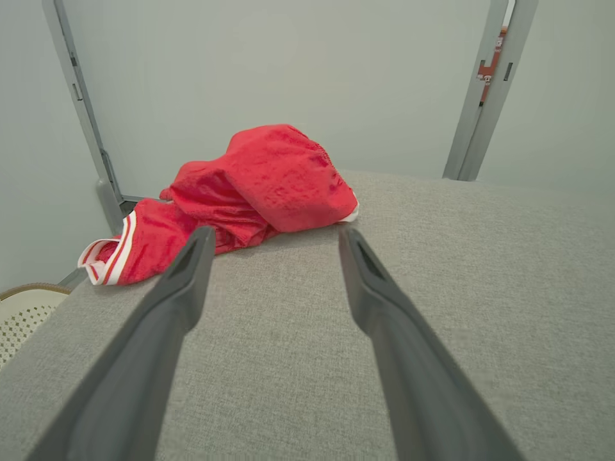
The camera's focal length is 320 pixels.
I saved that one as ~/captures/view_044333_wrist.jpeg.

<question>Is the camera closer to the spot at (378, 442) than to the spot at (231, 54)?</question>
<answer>yep</answer>
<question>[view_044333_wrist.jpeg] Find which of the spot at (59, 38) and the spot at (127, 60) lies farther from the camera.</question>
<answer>the spot at (127, 60)</answer>
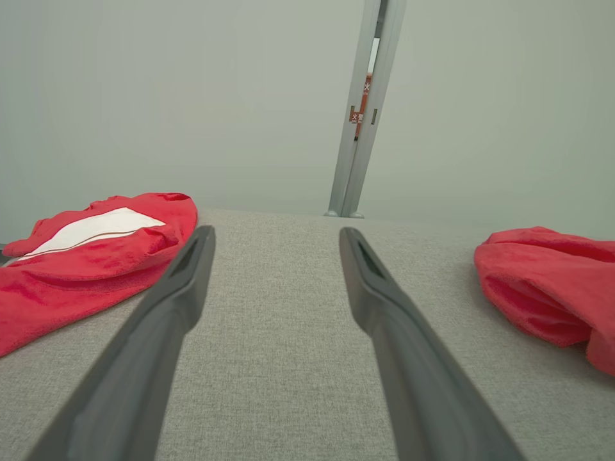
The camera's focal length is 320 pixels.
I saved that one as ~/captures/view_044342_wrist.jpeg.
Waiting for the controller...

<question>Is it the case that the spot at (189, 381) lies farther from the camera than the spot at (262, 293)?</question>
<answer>nope</answer>
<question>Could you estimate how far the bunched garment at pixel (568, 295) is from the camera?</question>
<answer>approx. 27.0 cm</answer>
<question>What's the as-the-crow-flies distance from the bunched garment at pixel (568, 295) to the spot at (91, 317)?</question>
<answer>approx. 39.8 cm</answer>
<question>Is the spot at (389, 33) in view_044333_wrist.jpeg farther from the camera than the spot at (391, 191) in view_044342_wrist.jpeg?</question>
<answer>nope</answer>
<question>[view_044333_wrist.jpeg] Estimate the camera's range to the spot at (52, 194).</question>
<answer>approx. 57.2 cm</answer>
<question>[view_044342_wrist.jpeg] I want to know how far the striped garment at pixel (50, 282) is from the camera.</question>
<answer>approx. 24.6 cm</answer>
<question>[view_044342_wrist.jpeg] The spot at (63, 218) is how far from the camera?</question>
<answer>approx. 37.2 cm</answer>
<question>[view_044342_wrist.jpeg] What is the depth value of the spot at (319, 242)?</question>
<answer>approx. 41.4 cm</answer>
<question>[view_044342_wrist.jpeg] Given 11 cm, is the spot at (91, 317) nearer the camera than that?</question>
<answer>nope</answer>
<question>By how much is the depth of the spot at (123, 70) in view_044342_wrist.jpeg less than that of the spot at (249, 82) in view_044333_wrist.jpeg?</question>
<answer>12.5 cm</answer>
